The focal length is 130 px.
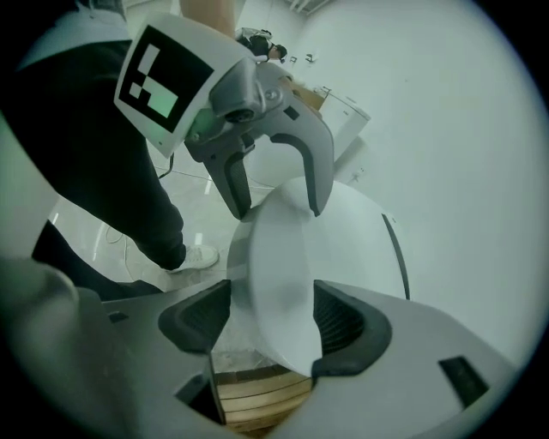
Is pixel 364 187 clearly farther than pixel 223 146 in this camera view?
Yes

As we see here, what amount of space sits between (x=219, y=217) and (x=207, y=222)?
0.248ft

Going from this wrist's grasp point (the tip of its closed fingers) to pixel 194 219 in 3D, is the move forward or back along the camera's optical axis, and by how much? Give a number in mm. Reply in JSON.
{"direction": "forward", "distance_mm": 568}

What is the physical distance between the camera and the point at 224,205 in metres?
0.760

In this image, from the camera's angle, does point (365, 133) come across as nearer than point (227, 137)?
No

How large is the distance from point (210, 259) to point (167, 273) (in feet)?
0.795

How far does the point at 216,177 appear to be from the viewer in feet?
0.396

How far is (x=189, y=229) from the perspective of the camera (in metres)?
0.646

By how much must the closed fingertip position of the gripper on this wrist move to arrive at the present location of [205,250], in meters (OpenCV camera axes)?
(-0.351, 0.123, 0.508)

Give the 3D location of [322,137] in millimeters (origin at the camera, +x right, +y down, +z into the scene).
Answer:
(42, -69, 98)

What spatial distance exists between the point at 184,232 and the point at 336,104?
1.145 m

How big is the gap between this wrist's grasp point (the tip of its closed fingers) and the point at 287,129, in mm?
128

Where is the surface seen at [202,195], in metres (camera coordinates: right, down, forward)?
(-0.442, -0.135, 0.736)

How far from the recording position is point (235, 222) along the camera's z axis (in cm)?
75.4

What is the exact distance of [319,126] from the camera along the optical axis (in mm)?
94

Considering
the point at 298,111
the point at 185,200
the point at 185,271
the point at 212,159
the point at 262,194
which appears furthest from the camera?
the point at 262,194

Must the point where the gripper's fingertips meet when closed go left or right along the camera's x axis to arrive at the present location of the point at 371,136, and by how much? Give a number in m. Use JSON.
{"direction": "right", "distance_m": 0.574}

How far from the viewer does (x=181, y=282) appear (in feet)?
1.752

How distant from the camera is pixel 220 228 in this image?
2.353 ft

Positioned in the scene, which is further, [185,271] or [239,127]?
[185,271]

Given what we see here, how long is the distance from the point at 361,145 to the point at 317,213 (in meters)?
0.838

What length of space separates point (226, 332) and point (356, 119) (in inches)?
49.01

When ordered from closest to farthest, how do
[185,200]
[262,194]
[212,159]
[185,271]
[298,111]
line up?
[298,111]
[212,159]
[185,271]
[185,200]
[262,194]

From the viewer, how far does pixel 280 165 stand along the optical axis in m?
0.790

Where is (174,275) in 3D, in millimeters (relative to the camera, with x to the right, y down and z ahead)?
(-509, 300, 532)

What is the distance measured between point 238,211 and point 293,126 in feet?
0.330

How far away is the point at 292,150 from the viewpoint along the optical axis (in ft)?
2.247
